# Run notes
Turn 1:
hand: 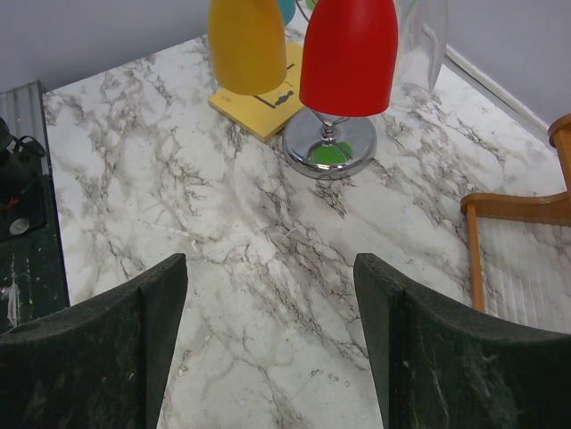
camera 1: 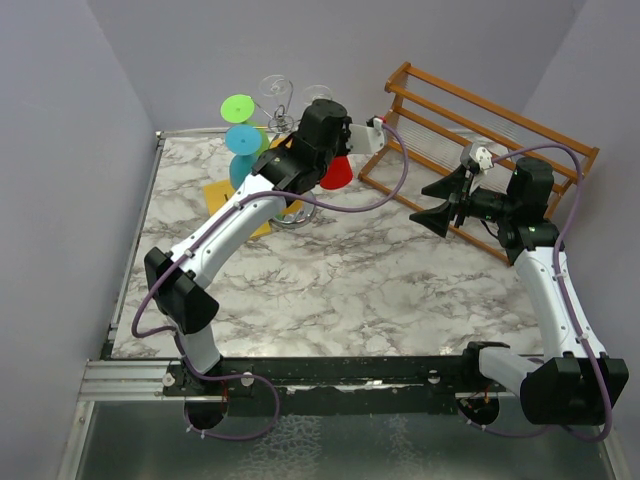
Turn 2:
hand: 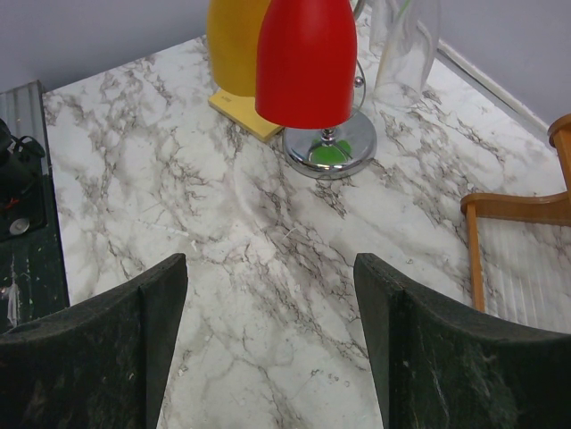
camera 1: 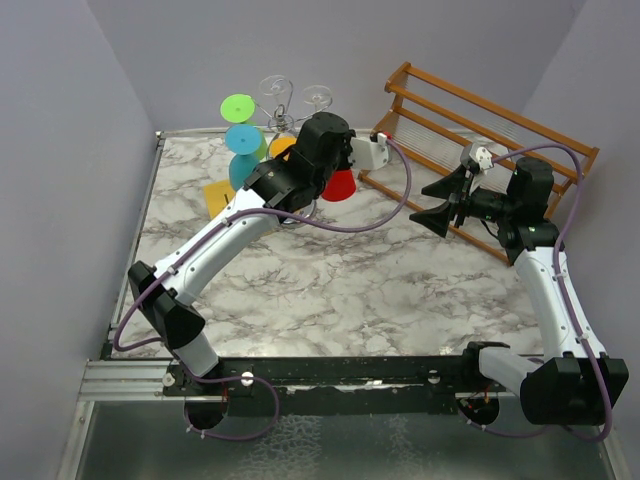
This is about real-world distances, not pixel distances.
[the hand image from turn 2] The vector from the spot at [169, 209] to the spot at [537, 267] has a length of 19 in.
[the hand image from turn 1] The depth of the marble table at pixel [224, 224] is 20 in.
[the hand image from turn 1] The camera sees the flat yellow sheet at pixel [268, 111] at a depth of 23 in.
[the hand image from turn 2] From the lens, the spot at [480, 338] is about 2 in away.
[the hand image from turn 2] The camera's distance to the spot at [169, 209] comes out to 21 in.
